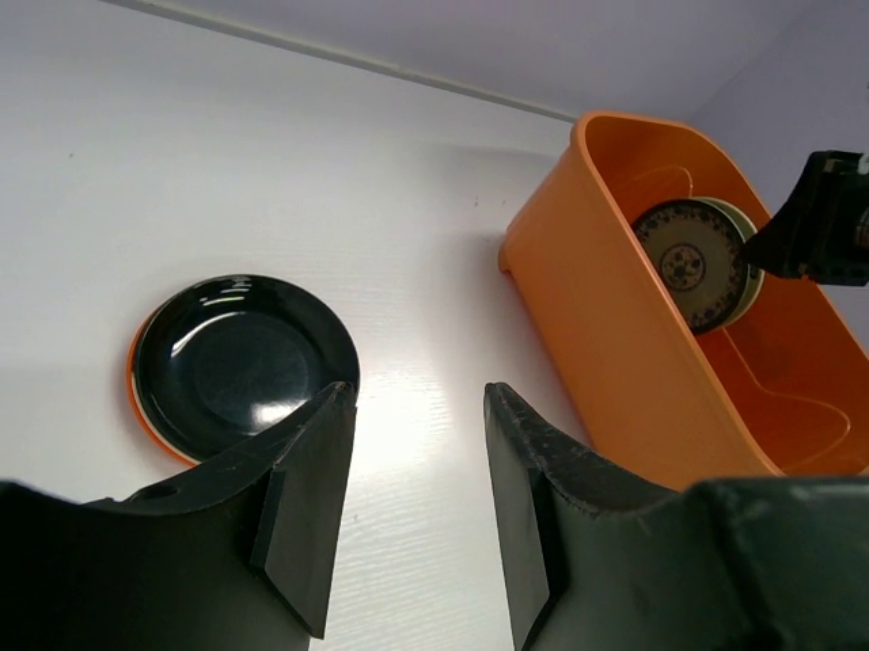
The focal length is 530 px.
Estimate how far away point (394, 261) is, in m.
0.507
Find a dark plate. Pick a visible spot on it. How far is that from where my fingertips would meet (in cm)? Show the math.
Where the fingertips would meet: pixel (417, 391), depth ≈ 14.9 cm
Dark plate: pixel (236, 349), depth ≈ 38.0 cm
Ahead = object depth − fingertip depth = 38.0 − 14.9 = 23.1 cm
Right of the fingertips ≈ -13.9 cm
Down from the fingertips ≈ -0.5 cm
Straight-line distance = √(ahead² + right² + down²) = √(23.1² + (-13.9)² + (-0.5)²) = 27.0 cm
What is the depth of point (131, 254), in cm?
38.8
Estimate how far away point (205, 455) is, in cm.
33.2
